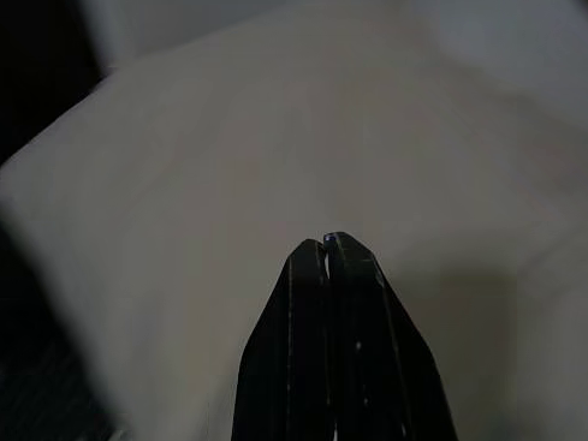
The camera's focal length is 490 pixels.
Q1. Which has more distance from the camera: point (259,327) or point (179,290)?
A1. Point (179,290) is the more distant one.

Q2. Depth to point (85,301), please.
A2. Somewhere near 31.3 cm.

Q3. Which has the larger depth value, point (63,215) or point (136,292)?
A3. point (63,215)

